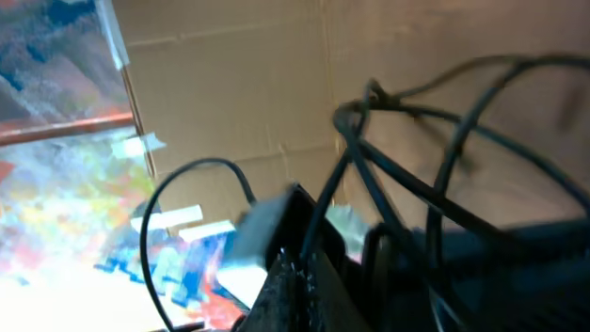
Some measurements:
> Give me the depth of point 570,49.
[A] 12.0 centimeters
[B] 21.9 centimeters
[B] 21.9 centimeters
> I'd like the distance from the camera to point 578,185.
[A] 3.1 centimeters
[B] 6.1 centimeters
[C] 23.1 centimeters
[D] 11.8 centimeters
[C] 23.1 centimeters
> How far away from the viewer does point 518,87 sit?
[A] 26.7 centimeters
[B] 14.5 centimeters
[A] 26.7 centimeters
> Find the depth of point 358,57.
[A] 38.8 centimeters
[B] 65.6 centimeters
[B] 65.6 centimeters
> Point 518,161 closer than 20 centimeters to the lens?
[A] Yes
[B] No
[B] No
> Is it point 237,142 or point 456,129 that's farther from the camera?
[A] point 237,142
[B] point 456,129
[A] point 237,142
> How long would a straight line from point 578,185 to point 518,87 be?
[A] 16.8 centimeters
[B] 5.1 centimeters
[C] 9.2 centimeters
[C] 9.2 centimeters
